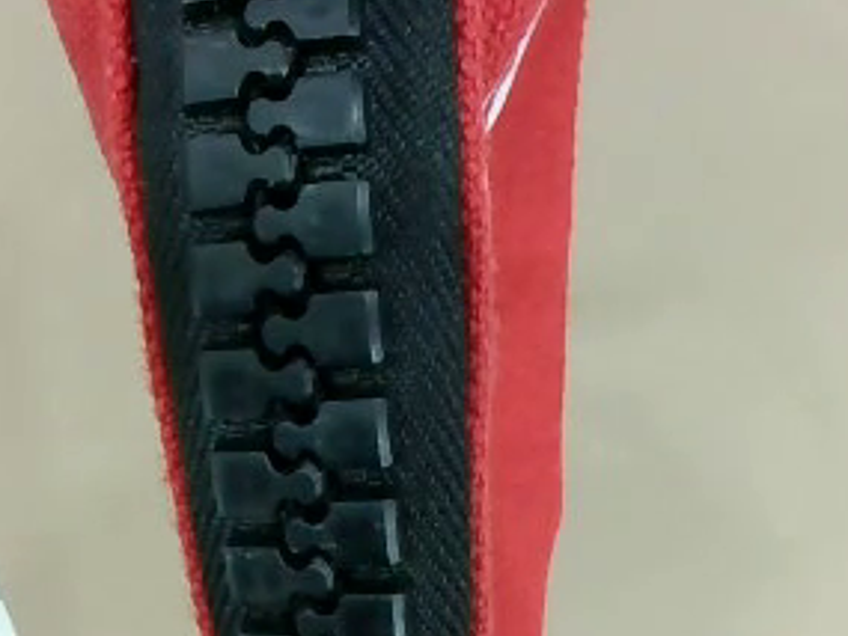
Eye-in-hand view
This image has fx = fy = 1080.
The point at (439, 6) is 0.270 meters above the tabletop.
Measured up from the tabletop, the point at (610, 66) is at 0.000 meters.
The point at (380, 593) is 0.276 meters above the tabletop.
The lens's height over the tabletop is 0.343 meters.
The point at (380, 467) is 0.276 meters above the tabletop.
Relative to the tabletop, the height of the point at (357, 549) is 0.276 meters.
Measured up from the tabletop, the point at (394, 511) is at 0.275 meters.
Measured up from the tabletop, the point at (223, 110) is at 0.273 meters.
